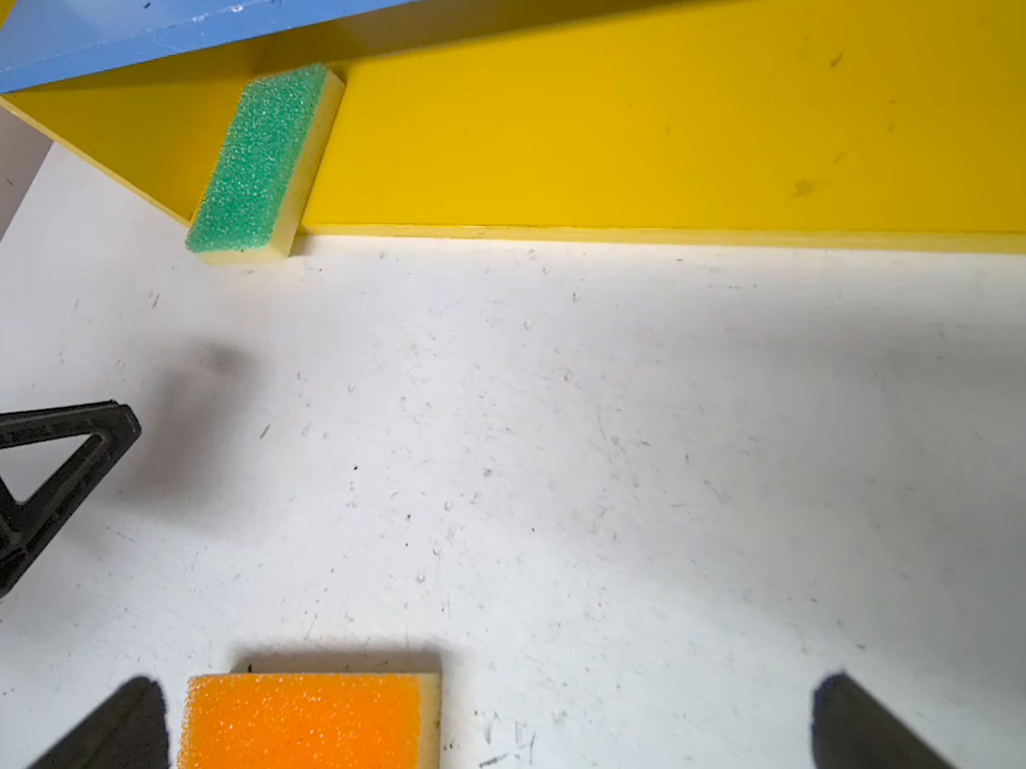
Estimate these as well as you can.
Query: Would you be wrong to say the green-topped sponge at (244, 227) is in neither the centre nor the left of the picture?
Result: yes
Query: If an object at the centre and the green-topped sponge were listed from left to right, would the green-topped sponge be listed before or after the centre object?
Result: before
